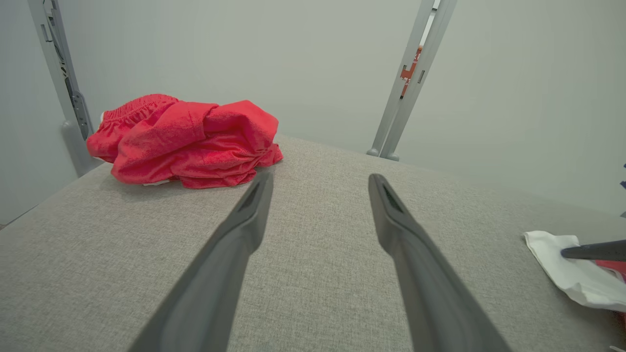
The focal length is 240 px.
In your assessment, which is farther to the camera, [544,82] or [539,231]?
[544,82]

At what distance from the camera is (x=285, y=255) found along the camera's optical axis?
0.739 ft

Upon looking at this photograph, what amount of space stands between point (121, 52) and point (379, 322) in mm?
932

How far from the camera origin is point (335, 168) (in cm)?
37.1

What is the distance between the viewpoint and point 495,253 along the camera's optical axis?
0.270m

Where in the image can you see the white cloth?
(567, 266)

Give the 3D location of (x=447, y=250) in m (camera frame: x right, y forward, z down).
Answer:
(0.151, 0.263, 0.091)

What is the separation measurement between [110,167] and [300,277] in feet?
0.951

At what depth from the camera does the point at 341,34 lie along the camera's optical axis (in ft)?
2.048

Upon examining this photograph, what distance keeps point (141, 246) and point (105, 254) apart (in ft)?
0.091

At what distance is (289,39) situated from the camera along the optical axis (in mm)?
641

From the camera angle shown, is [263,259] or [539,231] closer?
[263,259]

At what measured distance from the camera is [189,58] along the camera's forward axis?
68.8cm

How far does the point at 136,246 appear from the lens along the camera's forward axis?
0.210 meters

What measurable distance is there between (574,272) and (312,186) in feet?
1.069

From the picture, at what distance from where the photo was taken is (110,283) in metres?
0.181

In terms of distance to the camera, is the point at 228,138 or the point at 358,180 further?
the point at 358,180

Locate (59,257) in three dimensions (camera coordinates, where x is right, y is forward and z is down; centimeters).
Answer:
(-21.5, 19.1, 7.6)
